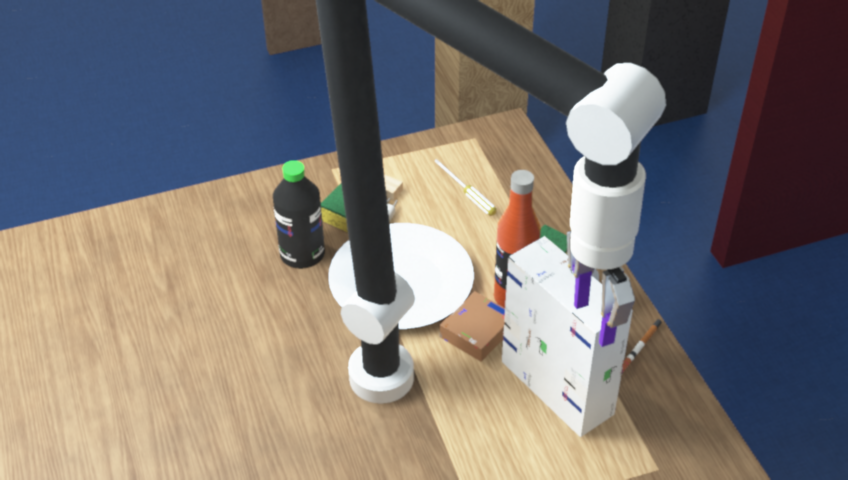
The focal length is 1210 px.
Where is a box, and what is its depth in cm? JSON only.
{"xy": [475, 326], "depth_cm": 169.0}
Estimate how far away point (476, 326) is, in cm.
169.0
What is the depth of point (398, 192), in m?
1.92
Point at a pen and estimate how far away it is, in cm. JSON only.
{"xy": [641, 344], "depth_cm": 169.1}
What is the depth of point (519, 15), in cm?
298.3
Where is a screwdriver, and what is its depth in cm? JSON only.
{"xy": [473, 194], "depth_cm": 189.9}
